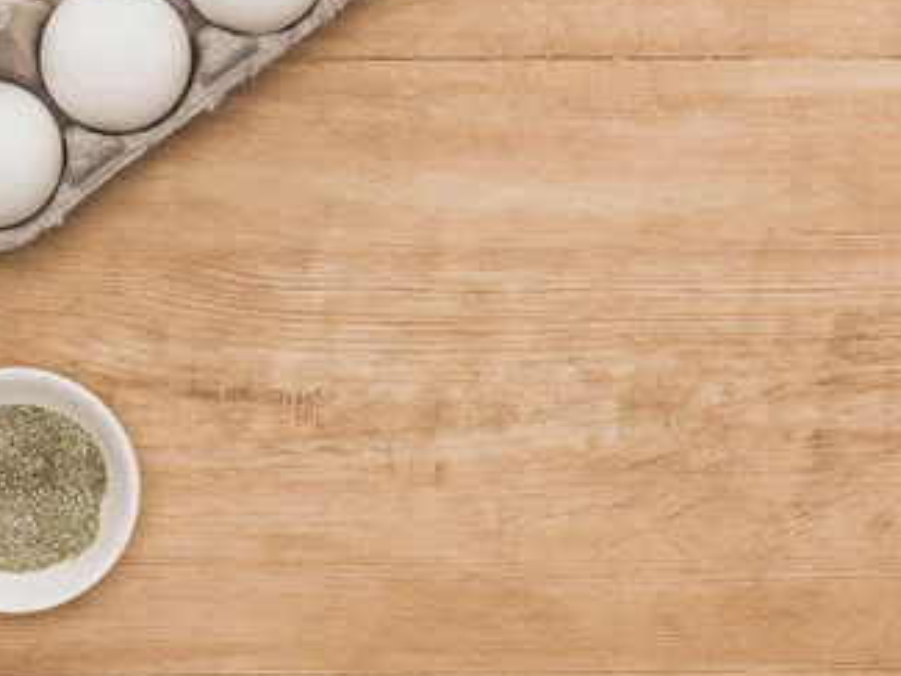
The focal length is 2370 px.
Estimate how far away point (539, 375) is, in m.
0.75
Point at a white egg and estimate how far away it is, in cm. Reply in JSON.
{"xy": [115, 56], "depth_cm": 69.5}
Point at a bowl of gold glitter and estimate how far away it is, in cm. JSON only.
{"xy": [15, 491], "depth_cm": 73.2}
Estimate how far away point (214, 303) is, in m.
0.74
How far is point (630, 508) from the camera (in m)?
0.75
